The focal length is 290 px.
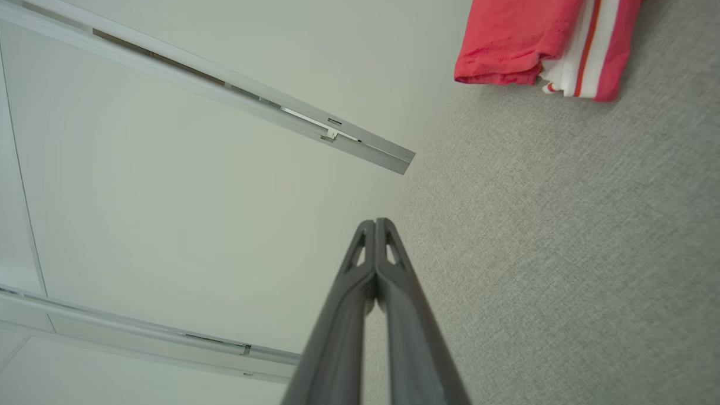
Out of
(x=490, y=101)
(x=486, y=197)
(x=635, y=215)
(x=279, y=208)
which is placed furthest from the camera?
(x=279, y=208)

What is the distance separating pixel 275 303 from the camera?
1110 mm

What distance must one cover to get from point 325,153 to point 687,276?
2.405ft

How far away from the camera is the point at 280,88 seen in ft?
2.271

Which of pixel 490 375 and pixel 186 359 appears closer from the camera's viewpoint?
pixel 490 375

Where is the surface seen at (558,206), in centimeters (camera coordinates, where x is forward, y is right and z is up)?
(18.2, 12.8, -0.2)

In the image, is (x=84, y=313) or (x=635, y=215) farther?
(x=84, y=313)

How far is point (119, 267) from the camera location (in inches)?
39.48

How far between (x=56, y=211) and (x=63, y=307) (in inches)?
20.20

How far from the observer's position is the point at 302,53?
0.653 metres

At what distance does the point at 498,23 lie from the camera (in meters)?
0.236

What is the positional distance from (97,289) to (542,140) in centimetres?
144.1

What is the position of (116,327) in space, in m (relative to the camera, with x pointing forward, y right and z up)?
(1.168, -0.994, -0.511)

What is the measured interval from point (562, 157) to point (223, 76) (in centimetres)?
71.7

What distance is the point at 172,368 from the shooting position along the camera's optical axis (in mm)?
1200

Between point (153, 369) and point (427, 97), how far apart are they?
4.789 ft

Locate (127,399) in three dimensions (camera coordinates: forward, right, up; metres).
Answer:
(1.095, -0.903, -0.768)

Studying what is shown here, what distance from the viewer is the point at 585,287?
152 millimetres

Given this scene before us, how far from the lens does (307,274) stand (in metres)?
1.031

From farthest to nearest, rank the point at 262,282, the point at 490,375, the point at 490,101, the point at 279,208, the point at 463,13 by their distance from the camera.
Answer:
the point at 262,282 > the point at 279,208 > the point at 463,13 > the point at 490,101 > the point at 490,375

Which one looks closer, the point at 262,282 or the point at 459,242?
the point at 459,242

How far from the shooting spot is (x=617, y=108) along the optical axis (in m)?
0.166

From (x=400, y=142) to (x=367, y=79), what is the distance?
7.08 inches
